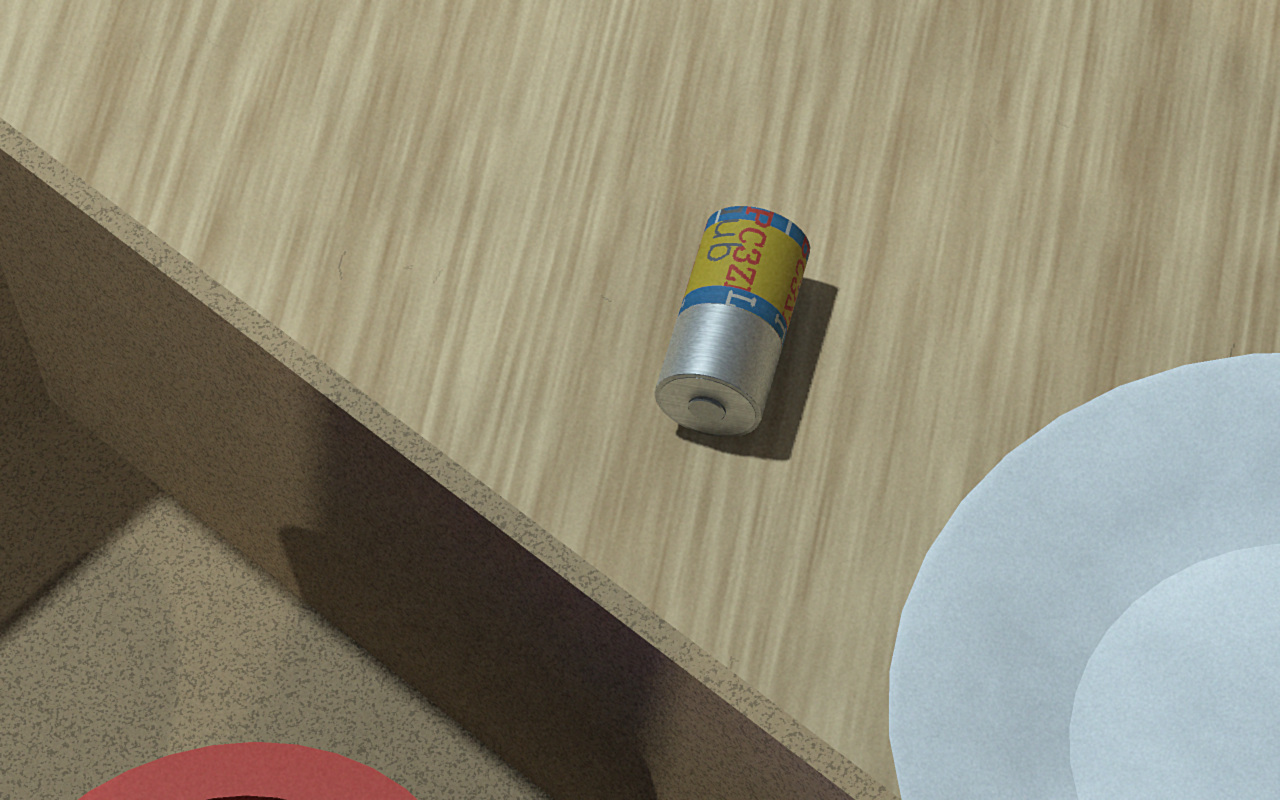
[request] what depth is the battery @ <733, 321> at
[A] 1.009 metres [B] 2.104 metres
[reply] [A] 1.009 metres
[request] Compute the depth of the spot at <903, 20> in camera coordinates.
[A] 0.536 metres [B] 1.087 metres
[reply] [B] 1.087 metres
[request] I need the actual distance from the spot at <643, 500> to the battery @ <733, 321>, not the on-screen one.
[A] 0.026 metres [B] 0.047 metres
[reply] [B] 0.047 metres
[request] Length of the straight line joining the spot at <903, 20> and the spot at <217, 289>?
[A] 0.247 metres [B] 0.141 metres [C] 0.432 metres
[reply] [A] 0.247 metres
